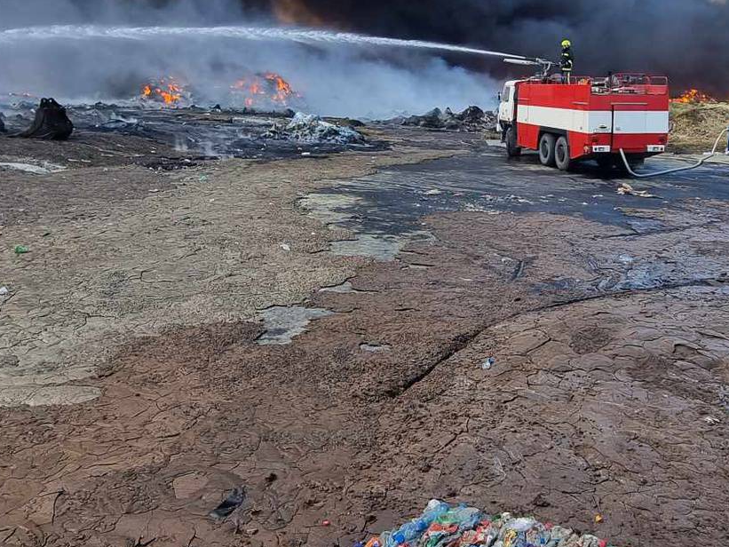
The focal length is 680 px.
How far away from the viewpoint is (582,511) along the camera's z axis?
3523 millimetres

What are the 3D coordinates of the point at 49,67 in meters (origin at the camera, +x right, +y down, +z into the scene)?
(-14.23, -9.53, 30.12)

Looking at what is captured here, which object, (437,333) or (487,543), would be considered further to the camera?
(437,333)

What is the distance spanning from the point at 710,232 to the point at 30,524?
30.0ft

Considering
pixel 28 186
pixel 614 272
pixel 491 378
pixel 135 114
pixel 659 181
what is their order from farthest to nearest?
pixel 135 114, pixel 659 181, pixel 28 186, pixel 614 272, pixel 491 378

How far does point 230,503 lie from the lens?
3656mm

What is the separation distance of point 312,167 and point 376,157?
3.13 m

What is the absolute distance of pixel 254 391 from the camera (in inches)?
188

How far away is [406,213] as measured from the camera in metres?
10.4

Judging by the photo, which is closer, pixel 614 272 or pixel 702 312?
pixel 702 312

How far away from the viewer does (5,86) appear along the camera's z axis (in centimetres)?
2827

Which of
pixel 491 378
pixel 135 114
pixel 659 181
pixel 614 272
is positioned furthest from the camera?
pixel 135 114

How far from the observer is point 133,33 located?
19140mm

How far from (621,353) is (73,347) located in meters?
4.20

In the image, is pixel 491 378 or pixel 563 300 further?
pixel 563 300

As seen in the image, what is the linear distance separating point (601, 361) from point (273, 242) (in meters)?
4.39

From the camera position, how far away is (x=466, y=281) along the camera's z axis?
7.09 meters

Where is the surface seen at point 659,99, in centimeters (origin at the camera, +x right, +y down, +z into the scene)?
(617, -370, 1359)

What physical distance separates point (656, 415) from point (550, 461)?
0.98 metres

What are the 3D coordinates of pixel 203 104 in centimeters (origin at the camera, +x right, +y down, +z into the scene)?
(-810, -878, 3380)

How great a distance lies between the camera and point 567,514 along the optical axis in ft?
11.5

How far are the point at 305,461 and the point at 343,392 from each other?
0.82 metres

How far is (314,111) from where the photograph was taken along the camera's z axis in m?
34.3
